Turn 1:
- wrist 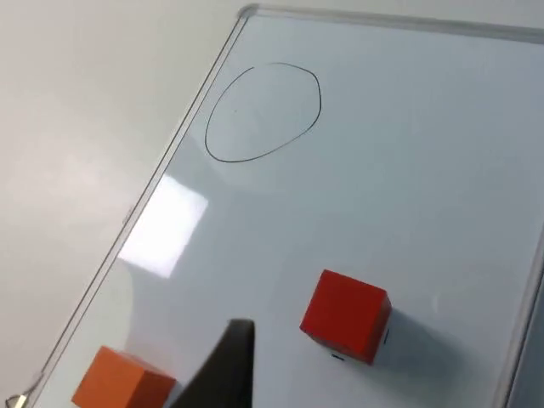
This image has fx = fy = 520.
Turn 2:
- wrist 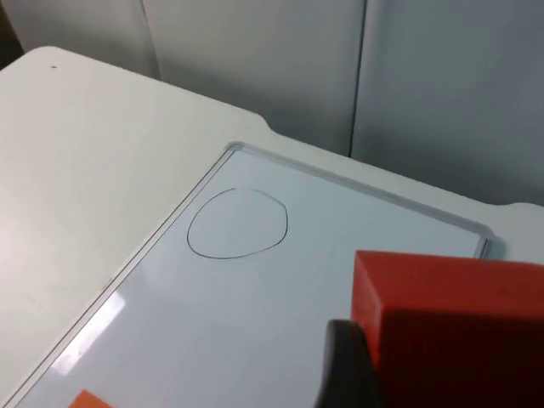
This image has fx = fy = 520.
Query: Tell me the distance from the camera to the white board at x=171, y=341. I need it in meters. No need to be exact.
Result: Roughly 0.58 metres.
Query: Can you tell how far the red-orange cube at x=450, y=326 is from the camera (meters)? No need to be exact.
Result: That's 0.09 metres.
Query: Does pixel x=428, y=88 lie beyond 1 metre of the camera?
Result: no
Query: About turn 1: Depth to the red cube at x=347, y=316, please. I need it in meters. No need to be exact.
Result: Approximately 0.37 metres.
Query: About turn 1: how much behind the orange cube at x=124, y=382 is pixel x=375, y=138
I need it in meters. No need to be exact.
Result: That's about 0.09 metres.
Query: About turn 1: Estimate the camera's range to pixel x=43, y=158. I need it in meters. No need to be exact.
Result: Maybe 0.64 metres.
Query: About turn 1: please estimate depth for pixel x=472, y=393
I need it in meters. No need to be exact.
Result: Its depth is about 0.37 metres.
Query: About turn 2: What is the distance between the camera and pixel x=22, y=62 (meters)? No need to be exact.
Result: It's about 0.97 metres away.
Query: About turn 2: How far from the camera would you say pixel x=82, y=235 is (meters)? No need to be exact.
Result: I'd say 0.69 metres.
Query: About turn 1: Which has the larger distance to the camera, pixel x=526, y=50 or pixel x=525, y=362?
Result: I think pixel x=526, y=50.
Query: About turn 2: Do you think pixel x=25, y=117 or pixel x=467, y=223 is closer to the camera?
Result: That would be pixel x=467, y=223.
